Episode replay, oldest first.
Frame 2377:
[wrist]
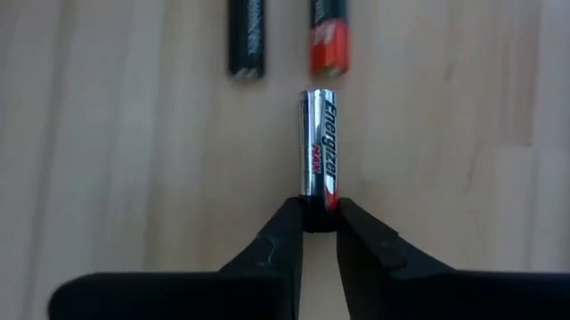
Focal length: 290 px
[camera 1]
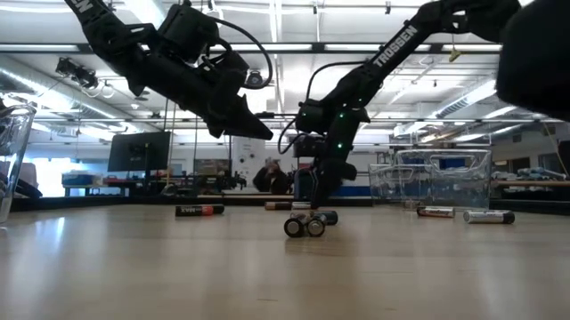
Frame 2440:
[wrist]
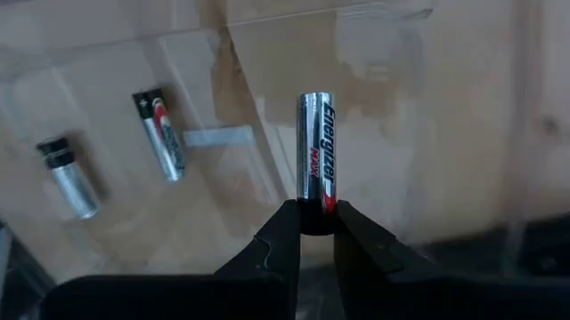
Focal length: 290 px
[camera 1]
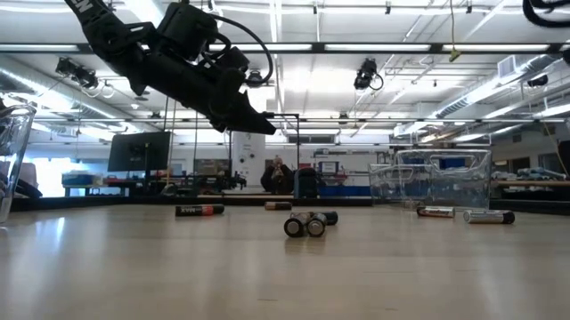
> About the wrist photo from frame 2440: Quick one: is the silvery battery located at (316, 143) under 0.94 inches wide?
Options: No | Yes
Yes
